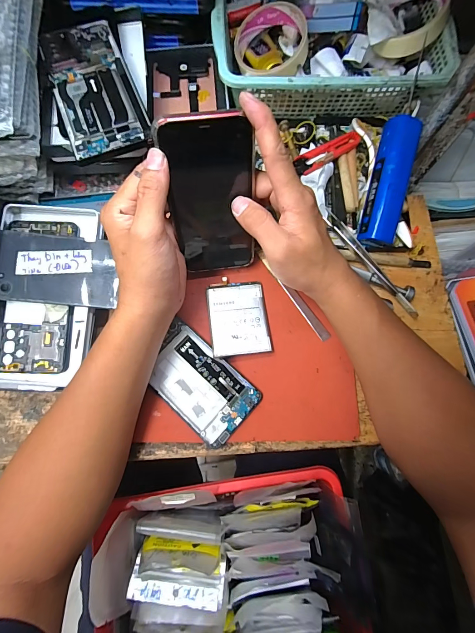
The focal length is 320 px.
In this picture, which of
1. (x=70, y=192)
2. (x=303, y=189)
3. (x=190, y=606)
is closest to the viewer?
(x=303, y=189)

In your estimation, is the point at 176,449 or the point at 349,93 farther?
the point at 349,93

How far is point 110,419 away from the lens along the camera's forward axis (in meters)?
0.266

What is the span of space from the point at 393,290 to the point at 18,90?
40.0 cm

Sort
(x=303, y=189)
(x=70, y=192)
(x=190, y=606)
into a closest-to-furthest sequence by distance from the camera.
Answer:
(x=303, y=189)
(x=190, y=606)
(x=70, y=192)

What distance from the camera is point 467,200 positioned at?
500 millimetres

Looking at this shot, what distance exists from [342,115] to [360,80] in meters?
0.054

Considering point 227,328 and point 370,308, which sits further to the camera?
point 227,328

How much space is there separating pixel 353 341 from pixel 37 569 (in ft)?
1.014

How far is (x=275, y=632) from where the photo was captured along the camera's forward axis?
0.944ft

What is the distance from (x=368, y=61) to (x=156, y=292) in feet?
1.347

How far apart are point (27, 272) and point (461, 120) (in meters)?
0.447

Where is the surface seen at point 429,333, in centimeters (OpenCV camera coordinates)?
(21.0, 1.8, 35.0)

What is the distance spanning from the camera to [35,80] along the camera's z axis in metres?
0.307

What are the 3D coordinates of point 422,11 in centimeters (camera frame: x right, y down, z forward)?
(22.6, -37.2, 39.2)

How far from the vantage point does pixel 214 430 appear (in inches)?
12.31

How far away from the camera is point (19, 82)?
28.3cm

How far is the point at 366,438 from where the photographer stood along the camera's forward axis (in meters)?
0.321

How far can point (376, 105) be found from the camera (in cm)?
38.8

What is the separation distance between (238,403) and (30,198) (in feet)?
1.039

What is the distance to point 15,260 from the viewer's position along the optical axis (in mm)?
323

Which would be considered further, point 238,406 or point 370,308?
point 238,406

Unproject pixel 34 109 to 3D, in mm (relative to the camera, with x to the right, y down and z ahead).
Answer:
(-188, -192, 298)
